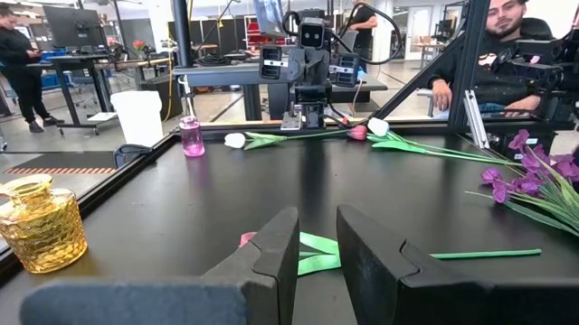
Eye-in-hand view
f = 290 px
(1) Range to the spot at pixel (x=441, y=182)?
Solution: Looking through the camera, the spot at pixel (x=441, y=182) is about 0.493 m away.
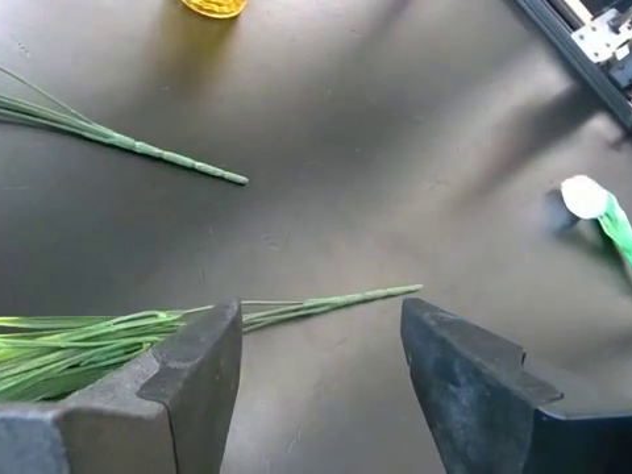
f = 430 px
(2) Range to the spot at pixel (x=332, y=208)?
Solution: Looking through the camera, the spot at pixel (x=332, y=208) is about 0.315 m away.
